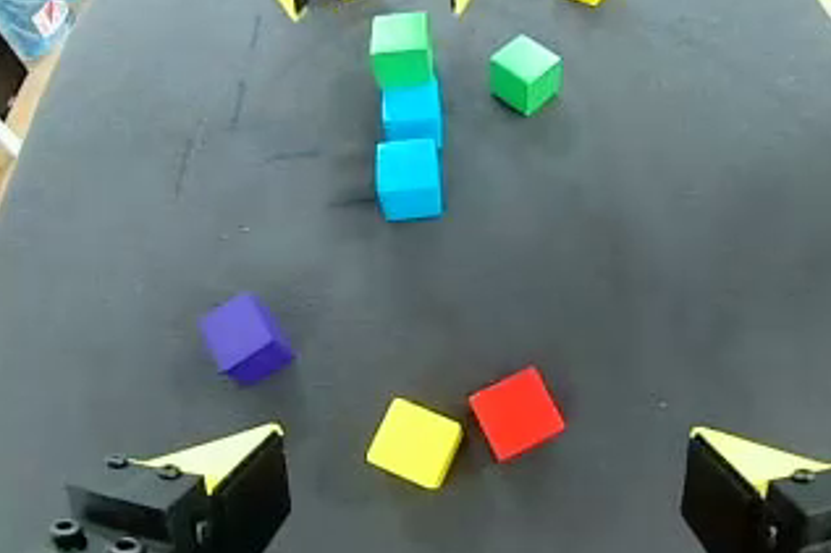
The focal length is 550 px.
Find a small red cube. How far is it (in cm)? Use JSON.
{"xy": [520, 418], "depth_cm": 21.7}
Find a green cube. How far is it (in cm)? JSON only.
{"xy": [525, 72], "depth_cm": 30.1}
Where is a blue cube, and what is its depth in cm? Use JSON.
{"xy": [410, 163], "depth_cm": 27.5}
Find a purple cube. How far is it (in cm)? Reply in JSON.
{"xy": [245, 342], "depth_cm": 23.3}
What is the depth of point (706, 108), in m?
0.325
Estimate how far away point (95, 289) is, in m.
0.276
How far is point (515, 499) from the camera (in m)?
0.227
